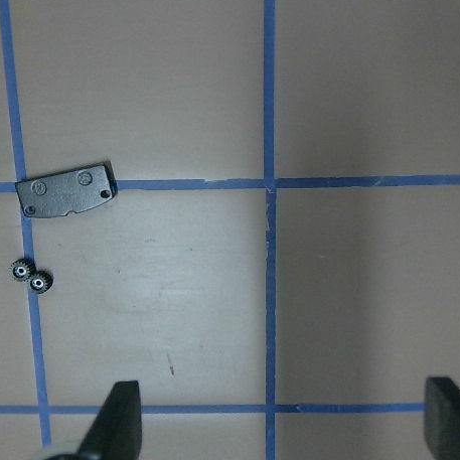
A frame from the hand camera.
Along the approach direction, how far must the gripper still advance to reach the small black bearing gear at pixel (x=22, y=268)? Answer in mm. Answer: 298mm.
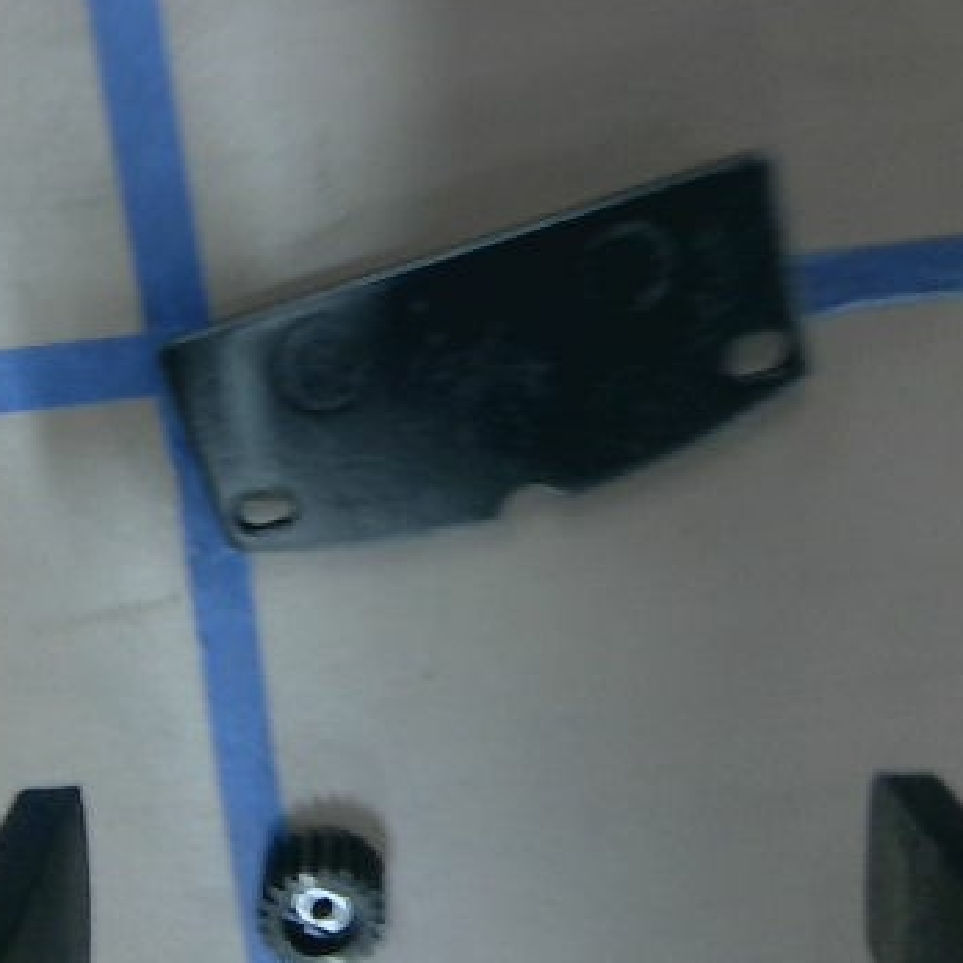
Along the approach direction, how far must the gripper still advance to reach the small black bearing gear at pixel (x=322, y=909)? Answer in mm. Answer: 50mm.
